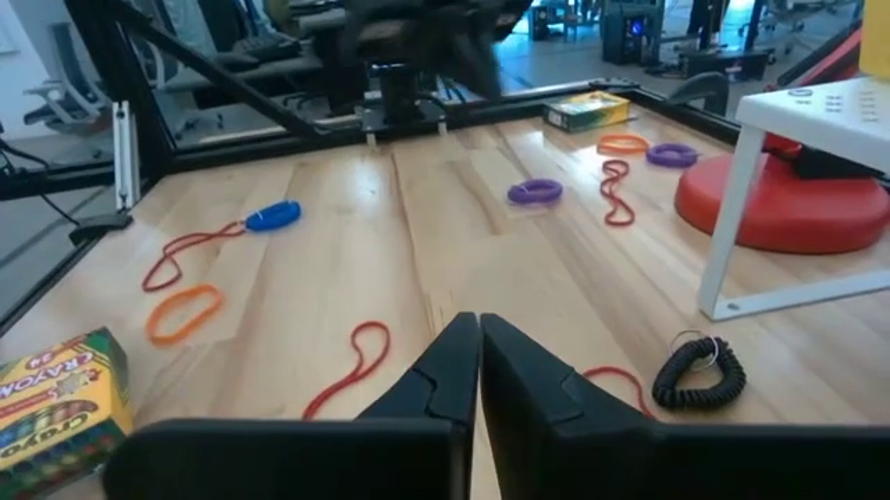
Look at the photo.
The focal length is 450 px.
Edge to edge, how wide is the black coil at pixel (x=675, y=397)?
0.042m
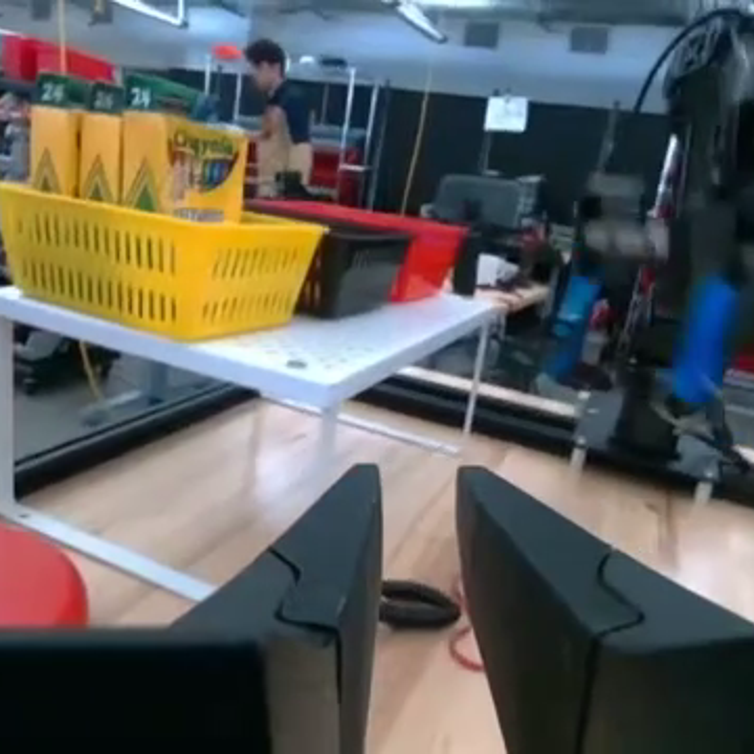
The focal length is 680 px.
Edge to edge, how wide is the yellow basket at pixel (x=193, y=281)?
0.058m
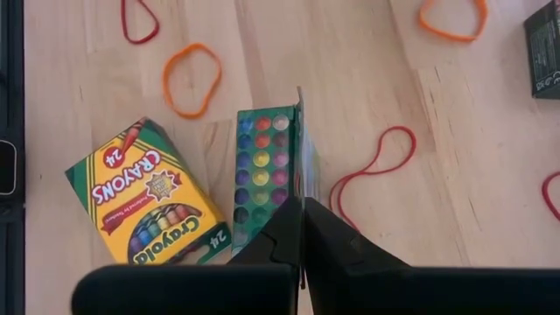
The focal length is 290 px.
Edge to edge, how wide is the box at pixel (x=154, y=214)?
0.073m
